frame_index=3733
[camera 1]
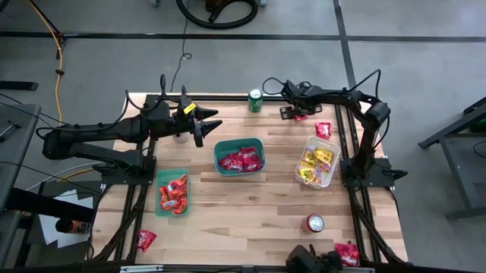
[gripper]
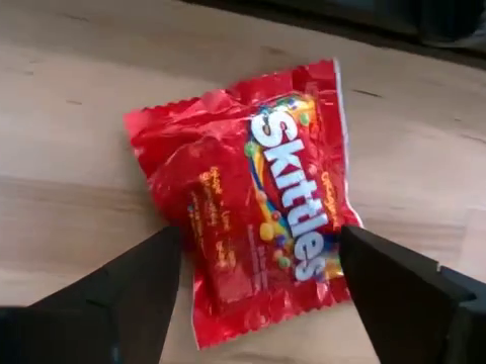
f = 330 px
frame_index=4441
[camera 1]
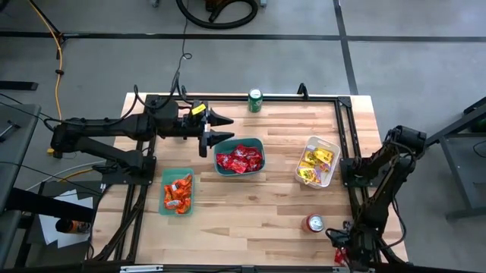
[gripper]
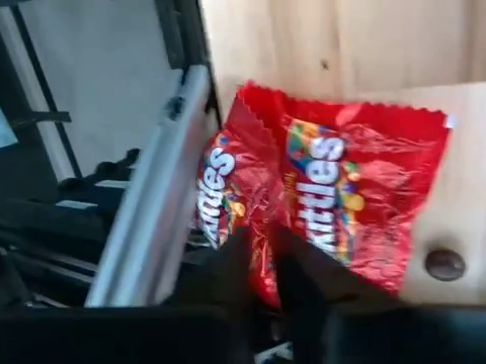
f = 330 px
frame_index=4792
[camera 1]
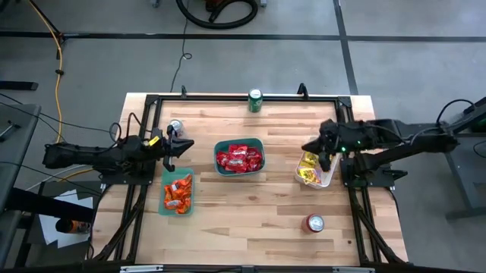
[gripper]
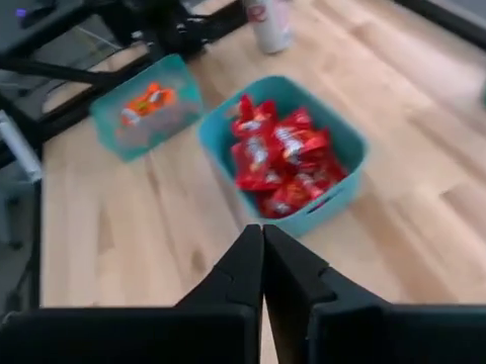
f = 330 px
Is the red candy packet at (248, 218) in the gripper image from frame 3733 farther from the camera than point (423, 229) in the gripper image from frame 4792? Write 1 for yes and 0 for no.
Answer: 0
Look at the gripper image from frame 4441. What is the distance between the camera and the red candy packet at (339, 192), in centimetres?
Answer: 10.8
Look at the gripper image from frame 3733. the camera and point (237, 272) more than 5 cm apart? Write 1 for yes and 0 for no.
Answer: 1
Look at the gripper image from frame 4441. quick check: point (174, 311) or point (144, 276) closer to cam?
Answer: point (174, 311)
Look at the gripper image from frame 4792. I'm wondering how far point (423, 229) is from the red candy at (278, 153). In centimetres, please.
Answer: 17.8
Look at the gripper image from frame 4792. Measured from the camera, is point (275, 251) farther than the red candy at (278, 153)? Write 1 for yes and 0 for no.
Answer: 0
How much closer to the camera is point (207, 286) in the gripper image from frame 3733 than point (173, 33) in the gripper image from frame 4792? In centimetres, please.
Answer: 53.7
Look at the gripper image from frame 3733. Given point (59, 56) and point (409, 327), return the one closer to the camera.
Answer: point (409, 327)
